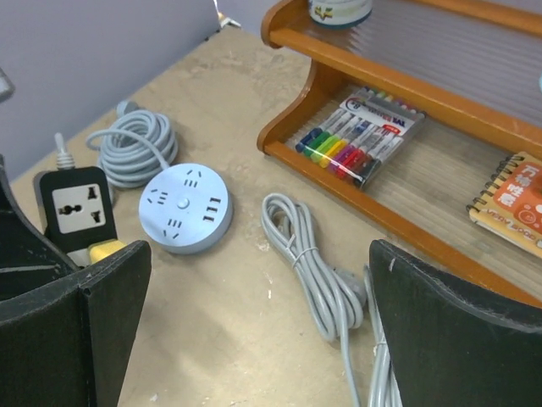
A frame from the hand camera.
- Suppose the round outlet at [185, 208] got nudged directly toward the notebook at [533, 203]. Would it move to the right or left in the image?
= right
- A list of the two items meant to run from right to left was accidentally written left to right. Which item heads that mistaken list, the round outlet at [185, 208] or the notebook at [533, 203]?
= the round outlet
